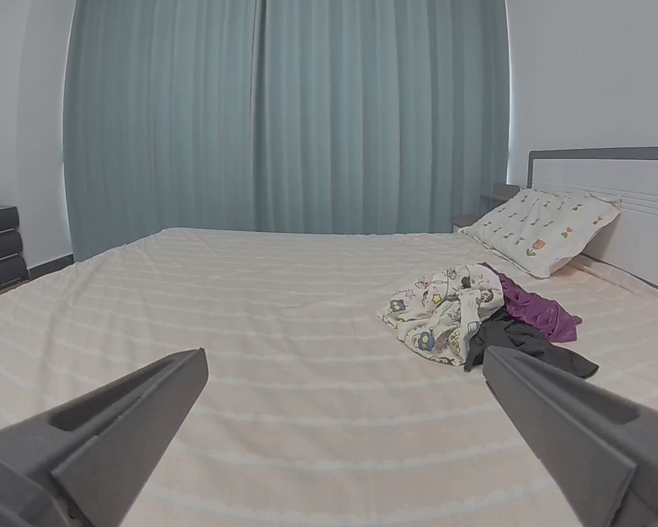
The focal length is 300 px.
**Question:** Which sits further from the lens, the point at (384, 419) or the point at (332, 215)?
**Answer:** point at (332, 215)

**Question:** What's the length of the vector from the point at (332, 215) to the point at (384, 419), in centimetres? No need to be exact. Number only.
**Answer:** 156

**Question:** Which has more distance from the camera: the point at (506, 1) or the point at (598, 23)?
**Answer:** point at (506, 1)

